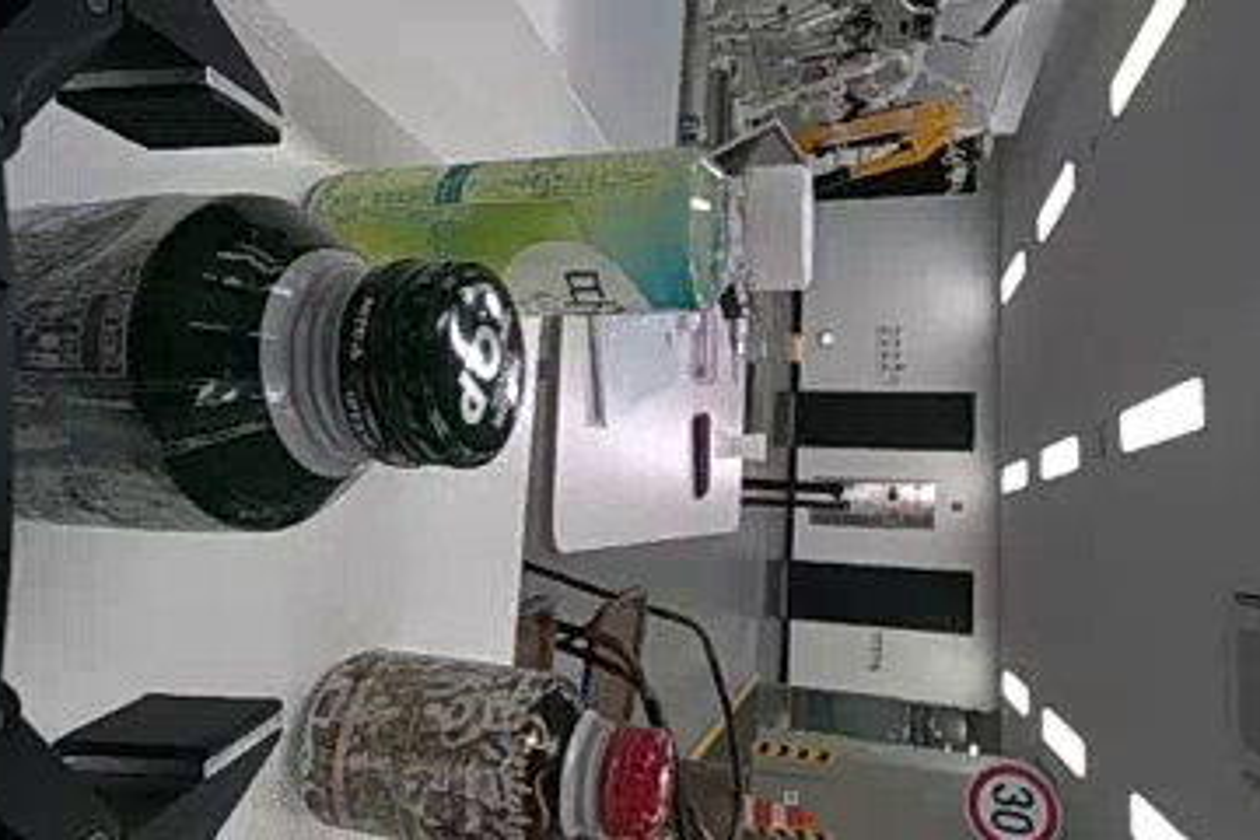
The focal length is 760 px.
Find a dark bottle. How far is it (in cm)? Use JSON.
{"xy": [243, 365], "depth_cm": 13.1}
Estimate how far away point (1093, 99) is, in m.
5.894
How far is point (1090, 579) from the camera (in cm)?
561.1
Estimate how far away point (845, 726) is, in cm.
911.1
